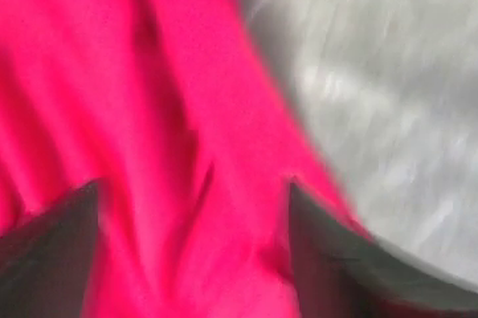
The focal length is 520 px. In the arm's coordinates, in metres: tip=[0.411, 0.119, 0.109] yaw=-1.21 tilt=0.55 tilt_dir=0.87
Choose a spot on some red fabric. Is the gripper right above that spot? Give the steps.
Red fabric: pixel (5, 33)
Spot straight below the gripper: (259, 92)
Offset right in the picture ≈ -0.129 m
Offset up in the picture ≈ 0.019 m
Picture right, in the arm's axes = (cos(yaw), sin(yaw)) = (cos(-1.21), sin(-1.21)) = (0.353, -0.936)
Picture up, in the arm's axes = (-sin(yaw), cos(yaw)) = (0.936, 0.353)
Move = offset right × picture right + offset up × picture up = -0.129 × (0.353, -0.936) + 0.019 × (0.936, 0.353) = (-0.028, 0.127) m
New position = tip + move = (0.411, 0.119) + (-0.028, 0.127) = (0.383, 0.246) m
Length of the move = √((-0.028)² + 0.127²) = 0.130 m
Lined up (within 0.02 m)? 0.130 ≥ 0.02, so no
